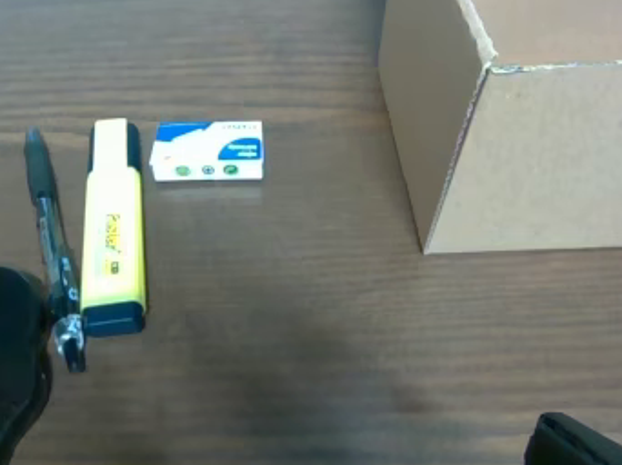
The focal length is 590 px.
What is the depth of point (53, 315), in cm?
23.3
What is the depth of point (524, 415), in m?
0.21
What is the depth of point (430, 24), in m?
0.23
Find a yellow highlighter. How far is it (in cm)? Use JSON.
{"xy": [111, 235], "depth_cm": 24.9}
